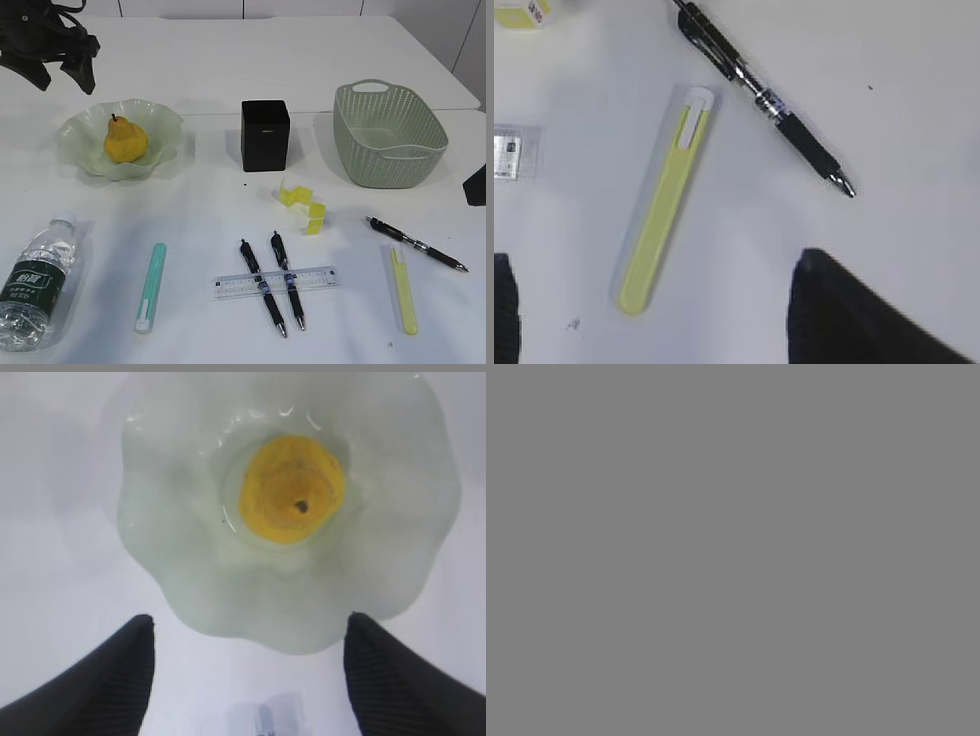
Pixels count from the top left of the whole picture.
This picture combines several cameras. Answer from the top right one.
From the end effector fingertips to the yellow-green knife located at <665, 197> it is 19.6 cm.
